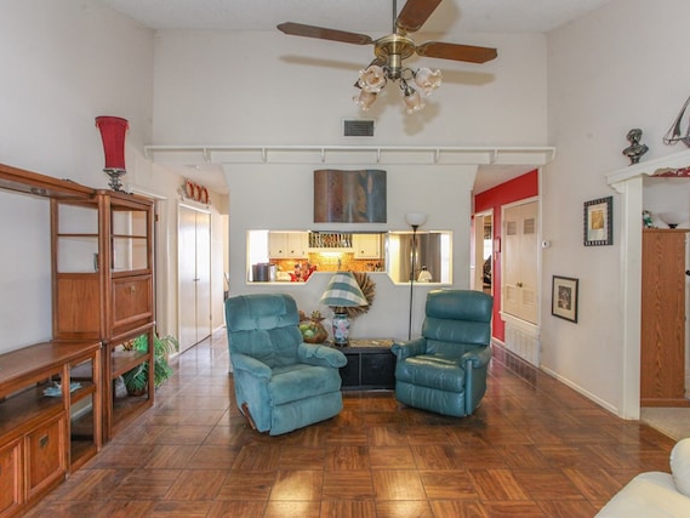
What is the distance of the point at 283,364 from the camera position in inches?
136

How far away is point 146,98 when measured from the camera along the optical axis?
4.27m

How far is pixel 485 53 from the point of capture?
237 centimetres

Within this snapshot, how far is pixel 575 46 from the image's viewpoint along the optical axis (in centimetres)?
395

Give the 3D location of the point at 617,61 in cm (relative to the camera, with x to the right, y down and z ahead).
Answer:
(242, -175, 340)

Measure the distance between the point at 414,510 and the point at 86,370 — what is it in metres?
2.66

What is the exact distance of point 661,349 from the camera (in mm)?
3551

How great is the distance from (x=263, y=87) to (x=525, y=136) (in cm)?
309

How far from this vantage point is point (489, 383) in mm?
4156

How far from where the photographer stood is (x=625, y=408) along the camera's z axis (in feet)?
10.8

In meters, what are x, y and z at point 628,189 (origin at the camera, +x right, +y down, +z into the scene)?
(2.41, -0.59, 3.25)

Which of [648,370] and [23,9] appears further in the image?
[648,370]

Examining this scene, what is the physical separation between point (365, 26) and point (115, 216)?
11.0 ft

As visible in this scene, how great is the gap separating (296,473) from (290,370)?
87 centimetres

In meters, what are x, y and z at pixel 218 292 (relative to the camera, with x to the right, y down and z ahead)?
(-2.21, 0.60, 6.78)

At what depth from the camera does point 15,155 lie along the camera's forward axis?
8.52 feet

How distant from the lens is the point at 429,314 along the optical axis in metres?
4.00

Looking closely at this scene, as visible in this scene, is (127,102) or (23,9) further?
(127,102)

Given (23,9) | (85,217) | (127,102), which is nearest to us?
(23,9)

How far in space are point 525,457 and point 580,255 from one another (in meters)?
2.22

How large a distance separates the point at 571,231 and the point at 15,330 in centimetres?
490

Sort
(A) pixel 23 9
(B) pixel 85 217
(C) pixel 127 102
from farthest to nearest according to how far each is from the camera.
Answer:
(C) pixel 127 102
(B) pixel 85 217
(A) pixel 23 9

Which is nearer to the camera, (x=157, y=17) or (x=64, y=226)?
(x=64, y=226)
